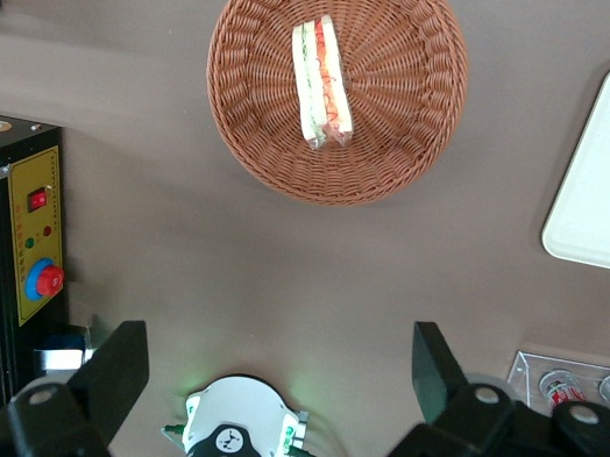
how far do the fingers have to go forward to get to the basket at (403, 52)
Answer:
40.1 cm
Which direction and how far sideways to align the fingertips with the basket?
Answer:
11.6 cm right
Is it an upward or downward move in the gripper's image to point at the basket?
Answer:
up
